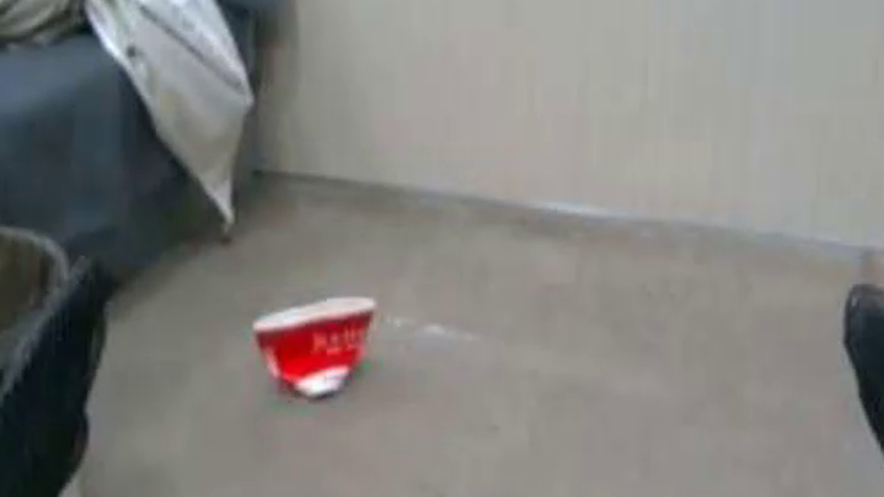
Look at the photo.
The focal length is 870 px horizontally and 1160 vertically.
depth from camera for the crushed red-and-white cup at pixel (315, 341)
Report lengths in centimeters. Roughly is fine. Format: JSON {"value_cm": 114}
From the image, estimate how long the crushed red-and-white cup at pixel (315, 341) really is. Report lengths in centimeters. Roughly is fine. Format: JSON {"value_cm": 13}
